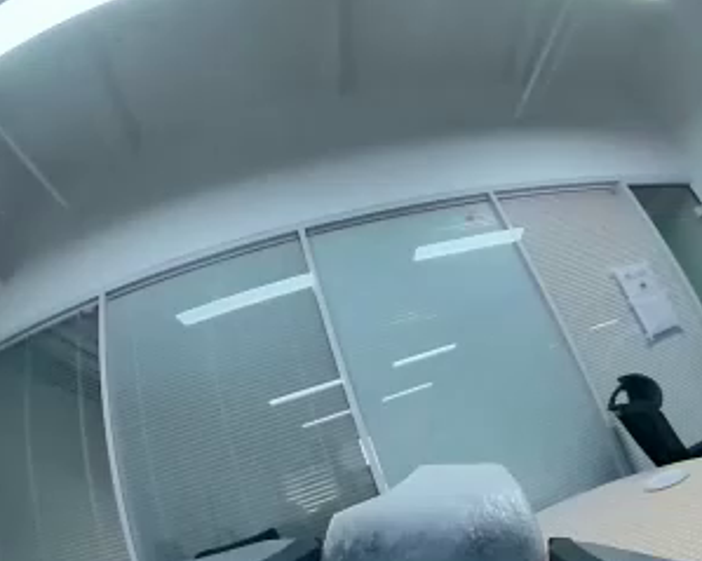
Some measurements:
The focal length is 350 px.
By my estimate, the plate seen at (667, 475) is 0.70 m from the camera.
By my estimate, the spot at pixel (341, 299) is 1.67 m from the camera.
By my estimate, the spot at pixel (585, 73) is 2.60 m from the camera.
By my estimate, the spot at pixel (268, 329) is 1.61 m from the camera.
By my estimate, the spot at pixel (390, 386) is 1.44 m from the camera.
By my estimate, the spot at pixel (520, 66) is 2.63 m from the camera.
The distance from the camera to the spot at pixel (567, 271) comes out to 1.73 m.
